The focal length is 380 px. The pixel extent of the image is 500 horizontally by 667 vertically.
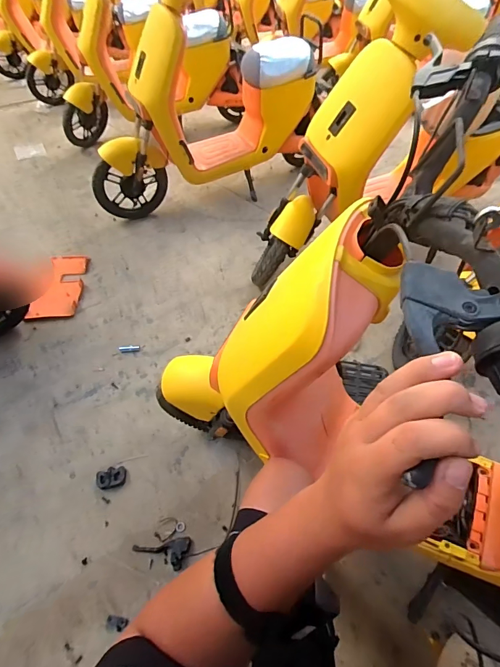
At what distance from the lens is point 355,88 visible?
1.192m

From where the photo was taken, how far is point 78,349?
57.68 inches

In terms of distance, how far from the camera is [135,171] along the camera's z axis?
192.9 cm

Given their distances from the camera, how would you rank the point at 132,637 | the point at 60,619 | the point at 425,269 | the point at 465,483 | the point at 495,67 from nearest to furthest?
the point at 465,483 < the point at 425,269 < the point at 132,637 < the point at 495,67 < the point at 60,619

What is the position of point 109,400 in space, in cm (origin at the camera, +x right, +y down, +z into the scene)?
(-48.3, 23.0, 131.3)

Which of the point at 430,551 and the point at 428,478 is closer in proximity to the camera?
the point at 428,478

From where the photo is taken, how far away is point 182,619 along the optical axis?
1.062 ft

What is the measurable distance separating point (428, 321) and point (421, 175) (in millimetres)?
222

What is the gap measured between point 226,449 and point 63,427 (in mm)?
530

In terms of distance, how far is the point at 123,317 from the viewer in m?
1.612

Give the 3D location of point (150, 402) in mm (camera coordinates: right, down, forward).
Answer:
(-342, 240, 1317)

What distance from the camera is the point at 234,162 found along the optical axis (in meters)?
2.022

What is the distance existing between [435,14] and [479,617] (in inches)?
61.27

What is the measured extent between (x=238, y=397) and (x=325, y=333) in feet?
0.763

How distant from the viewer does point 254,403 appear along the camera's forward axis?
0.584 m

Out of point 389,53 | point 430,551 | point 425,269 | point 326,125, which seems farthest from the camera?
point 326,125

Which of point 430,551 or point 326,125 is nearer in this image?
point 430,551

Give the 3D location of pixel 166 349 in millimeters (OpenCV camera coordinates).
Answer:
(-319, 62, 1454)

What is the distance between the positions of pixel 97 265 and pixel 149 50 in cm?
93.8

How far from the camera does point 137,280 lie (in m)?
1.752

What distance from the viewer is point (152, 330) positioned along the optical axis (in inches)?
60.56

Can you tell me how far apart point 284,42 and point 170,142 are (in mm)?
779
